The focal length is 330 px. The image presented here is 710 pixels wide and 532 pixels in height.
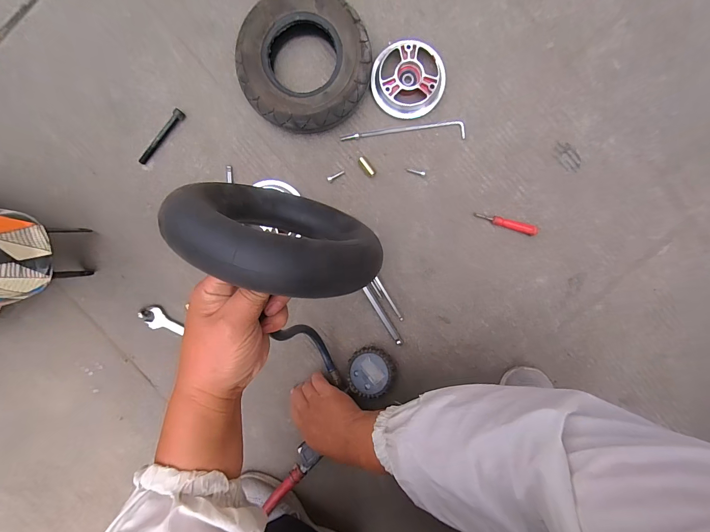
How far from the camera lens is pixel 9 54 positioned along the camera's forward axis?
0.499 m

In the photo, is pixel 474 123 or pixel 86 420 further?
pixel 86 420

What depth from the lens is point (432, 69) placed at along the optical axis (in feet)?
1.481

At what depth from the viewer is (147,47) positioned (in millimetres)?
483

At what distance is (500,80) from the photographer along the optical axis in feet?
1.543

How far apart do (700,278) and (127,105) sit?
0.905 m

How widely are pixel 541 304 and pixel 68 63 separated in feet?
2.639

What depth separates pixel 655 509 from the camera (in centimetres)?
14.6

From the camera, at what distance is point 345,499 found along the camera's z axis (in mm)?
559

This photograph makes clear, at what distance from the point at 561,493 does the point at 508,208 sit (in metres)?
0.387

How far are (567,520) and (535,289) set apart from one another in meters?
0.369

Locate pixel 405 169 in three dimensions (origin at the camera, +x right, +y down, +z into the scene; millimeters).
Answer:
(75, -143, 484)

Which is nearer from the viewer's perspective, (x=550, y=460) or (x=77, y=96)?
(x=550, y=460)

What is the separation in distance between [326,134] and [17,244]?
383 mm

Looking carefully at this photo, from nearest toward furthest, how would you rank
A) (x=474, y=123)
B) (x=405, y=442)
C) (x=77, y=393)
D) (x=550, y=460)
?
1. (x=550, y=460)
2. (x=405, y=442)
3. (x=474, y=123)
4. (x=77, y=393)

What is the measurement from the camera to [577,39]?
46.2 centimetres

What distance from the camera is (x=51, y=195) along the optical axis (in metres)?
0.510

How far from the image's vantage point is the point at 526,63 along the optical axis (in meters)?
0.467

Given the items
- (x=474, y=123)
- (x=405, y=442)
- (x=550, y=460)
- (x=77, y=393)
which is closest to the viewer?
(x=550, y=460)

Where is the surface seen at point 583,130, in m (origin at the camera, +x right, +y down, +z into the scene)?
(0.336, -0.200, 0.480)

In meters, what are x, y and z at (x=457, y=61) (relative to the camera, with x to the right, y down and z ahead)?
(0.147, -0.295, 0.468)

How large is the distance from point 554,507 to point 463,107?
47.1 cm

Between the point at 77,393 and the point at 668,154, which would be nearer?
the point at 668,154
